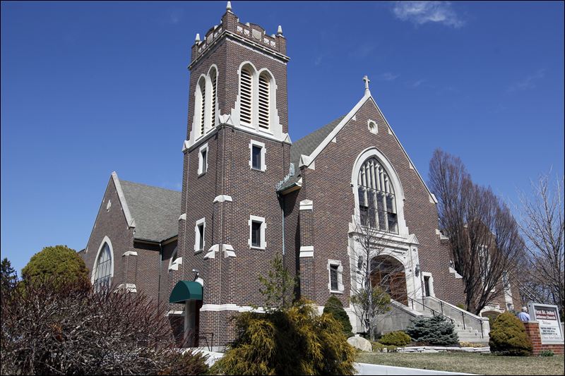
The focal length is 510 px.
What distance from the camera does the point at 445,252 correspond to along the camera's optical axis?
2838cm

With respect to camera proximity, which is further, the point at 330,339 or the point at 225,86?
the point at 225,86

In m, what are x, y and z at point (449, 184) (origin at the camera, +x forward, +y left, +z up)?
(32.06, -10.57, 0.22)

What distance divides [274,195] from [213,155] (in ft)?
11.4

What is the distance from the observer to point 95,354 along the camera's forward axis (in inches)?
452

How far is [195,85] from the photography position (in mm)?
27859

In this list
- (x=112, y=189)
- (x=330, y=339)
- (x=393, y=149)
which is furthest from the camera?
(x=112, y=189)

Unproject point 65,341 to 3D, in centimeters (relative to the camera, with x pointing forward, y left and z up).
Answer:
(1117, 479, -338)

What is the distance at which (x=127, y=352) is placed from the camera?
11.7 meters

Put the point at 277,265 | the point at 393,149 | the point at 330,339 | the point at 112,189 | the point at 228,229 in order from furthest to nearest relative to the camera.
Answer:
the point at 112,189, the point at 393,149, the point at 228,229, the point at 277,265, the point at 330,339

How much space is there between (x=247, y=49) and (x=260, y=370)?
1846 cm

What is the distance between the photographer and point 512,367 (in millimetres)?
11812

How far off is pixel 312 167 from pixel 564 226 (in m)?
10.6

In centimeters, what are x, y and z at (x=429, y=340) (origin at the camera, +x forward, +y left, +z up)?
(1981, -573, -596)

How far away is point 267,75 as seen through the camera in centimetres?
2677

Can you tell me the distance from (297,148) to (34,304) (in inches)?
766

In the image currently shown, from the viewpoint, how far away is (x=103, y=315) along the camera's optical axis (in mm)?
11719

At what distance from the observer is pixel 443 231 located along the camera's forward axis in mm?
31672

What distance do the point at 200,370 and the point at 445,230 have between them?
2307 cm

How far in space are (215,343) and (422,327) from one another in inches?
327

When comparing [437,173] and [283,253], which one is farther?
[437,173]

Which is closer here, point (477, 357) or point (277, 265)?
point (477, 357)

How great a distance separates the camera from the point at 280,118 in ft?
86.6
